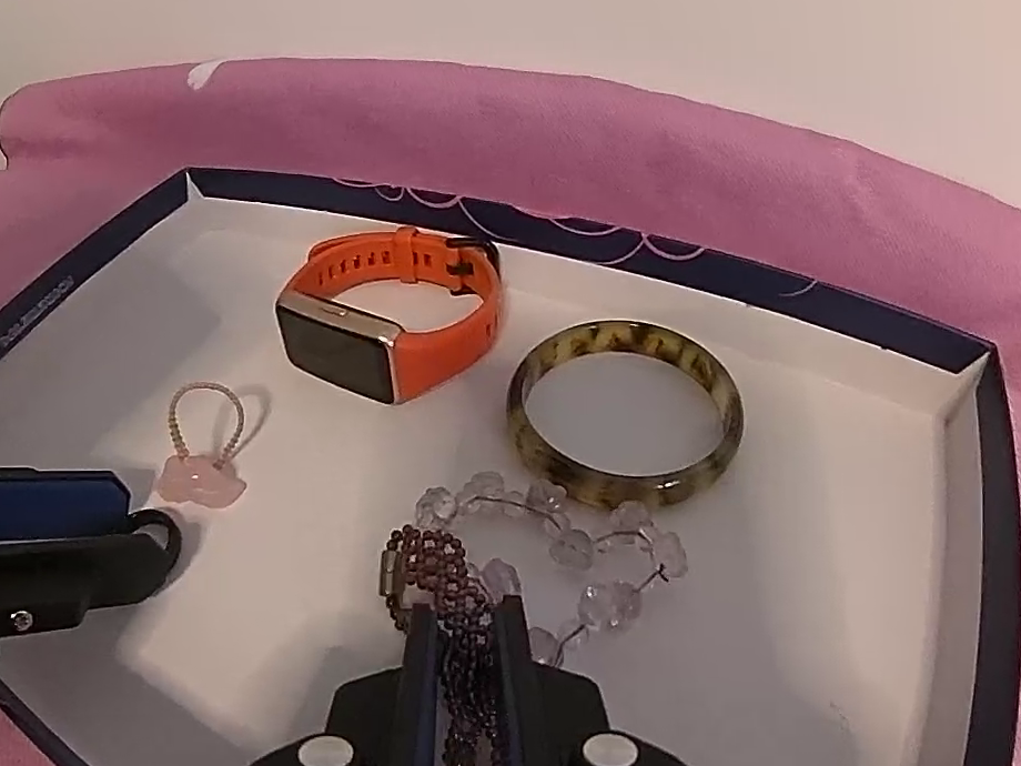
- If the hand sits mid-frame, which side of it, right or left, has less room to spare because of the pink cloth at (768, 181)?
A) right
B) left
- A
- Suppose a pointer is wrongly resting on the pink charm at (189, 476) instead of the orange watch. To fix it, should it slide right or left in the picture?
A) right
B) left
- A
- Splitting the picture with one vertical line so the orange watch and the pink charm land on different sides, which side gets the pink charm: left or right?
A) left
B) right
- A
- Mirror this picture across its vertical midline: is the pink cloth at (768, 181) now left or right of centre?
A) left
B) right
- A
